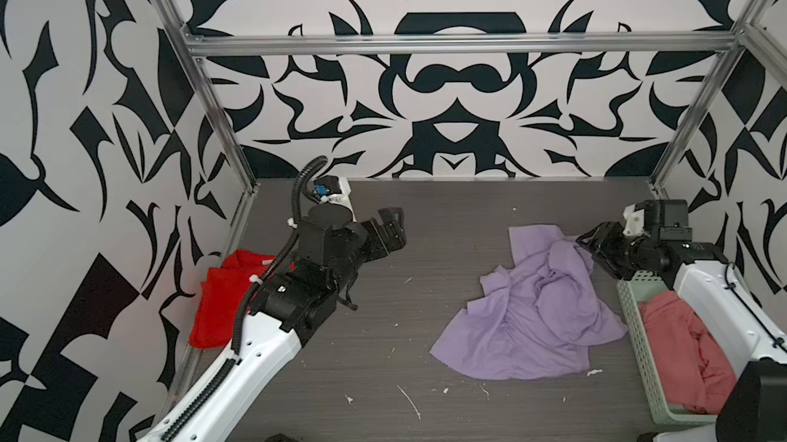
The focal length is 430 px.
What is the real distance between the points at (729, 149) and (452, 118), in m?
0.65
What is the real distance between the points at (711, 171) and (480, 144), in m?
0.57
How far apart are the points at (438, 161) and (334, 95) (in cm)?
33.6
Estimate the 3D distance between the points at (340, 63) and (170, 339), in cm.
71.5
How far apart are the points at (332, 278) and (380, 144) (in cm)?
67.0
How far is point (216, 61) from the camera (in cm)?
101.2
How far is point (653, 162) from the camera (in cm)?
124.0
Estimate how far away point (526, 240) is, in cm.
110.2
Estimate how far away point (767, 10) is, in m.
0.88
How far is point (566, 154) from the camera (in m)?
1.23
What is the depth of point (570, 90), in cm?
107.5
